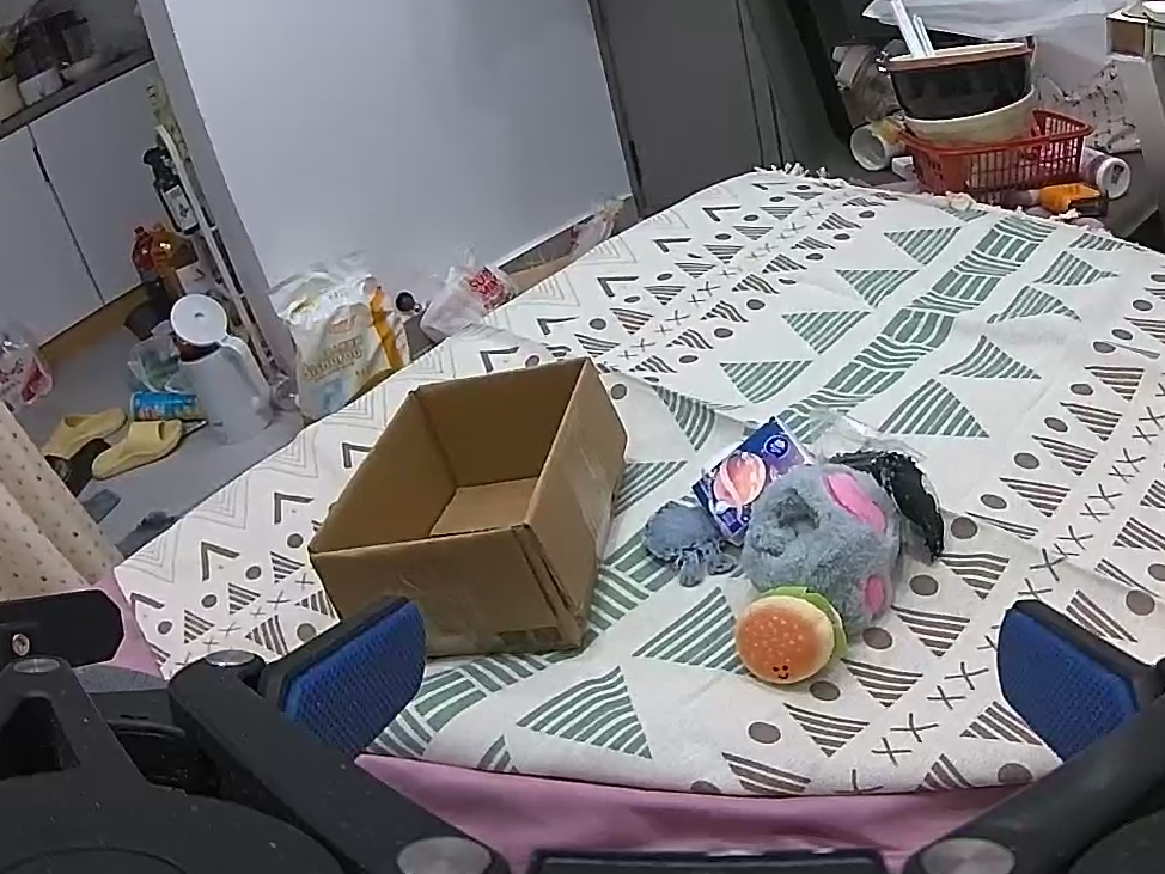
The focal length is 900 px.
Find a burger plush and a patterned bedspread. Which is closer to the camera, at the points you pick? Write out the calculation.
Burger plush: pixel (790, 635), depth ≈ 46.3 cm
Patterned bedspread: pixel (983, 343), depth ≈ 70.7 cm
Depths: 46.3 < 70.7
Closer: burger plush
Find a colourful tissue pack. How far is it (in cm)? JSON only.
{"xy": [744, 480], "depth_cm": 56.6}
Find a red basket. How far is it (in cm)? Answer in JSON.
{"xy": [1000, 152], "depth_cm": 91.5}
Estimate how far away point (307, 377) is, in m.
1.554
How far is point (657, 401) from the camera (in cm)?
72.7
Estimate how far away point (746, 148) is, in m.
1.847
